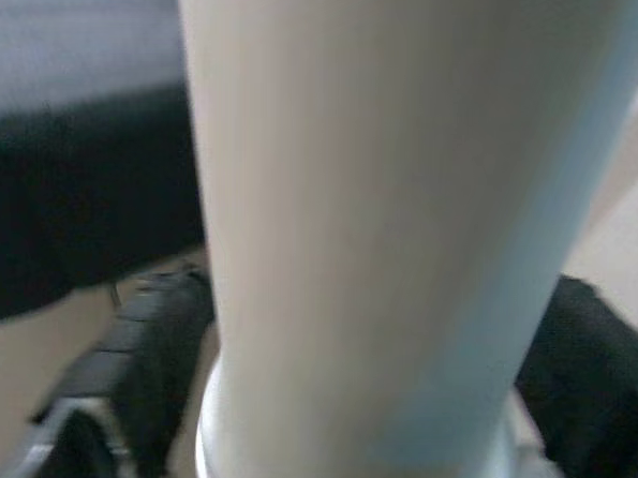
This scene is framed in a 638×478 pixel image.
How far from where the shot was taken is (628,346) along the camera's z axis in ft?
0.208

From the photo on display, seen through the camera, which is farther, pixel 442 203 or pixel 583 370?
pixel 583 370

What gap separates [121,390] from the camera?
0.199 ft

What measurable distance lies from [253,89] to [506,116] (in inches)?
0.93

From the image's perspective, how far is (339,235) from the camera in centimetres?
4.7

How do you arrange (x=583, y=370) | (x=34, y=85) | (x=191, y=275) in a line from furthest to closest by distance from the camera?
(x=34, y=85) > (x=191, y=275) > (x=583, y=370)

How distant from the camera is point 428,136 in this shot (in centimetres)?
4.1

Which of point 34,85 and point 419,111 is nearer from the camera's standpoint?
point 419,111

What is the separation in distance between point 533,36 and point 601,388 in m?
0.052

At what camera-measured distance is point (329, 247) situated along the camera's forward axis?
1.88 inches

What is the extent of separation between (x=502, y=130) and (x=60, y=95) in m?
0.195

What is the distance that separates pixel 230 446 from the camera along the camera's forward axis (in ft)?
0.234

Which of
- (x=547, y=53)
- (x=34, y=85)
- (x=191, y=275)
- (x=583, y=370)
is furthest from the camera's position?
(x=34, y=85)

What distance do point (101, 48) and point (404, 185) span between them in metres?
0.212

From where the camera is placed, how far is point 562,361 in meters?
0.072

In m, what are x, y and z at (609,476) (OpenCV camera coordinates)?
(0.041, 0.034, 0.063)

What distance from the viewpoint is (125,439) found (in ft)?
0.205

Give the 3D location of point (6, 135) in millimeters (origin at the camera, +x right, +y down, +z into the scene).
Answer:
(-122, -41, 172)

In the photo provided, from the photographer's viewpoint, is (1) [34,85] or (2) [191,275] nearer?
(2) [191,275]

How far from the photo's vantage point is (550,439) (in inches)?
2.90

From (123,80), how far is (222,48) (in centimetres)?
18.0

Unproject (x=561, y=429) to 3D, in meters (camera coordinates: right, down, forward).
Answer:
(0.039, 0.031, 0.071)
